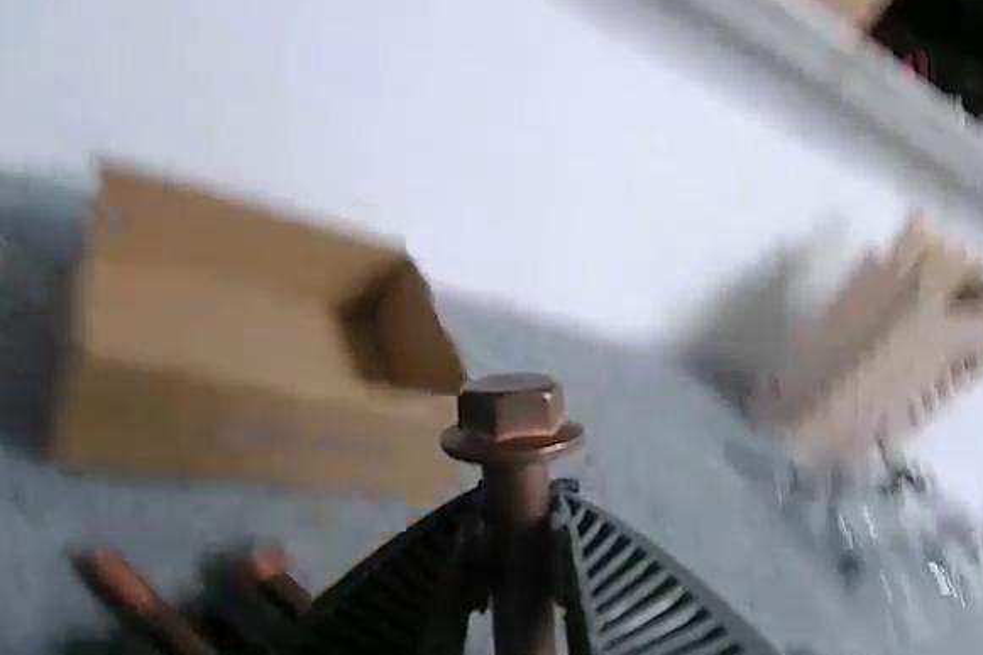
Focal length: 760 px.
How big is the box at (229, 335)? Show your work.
True size: about 15.4 cm
Edge pixels: (71, 313), (463, 369)
Size in pixels = sqrt((463 - 71)^2 + (369 - 313)^2) = 396 px
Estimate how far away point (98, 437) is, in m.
0.249
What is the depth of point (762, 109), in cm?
54.7
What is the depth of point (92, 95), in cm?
37.9
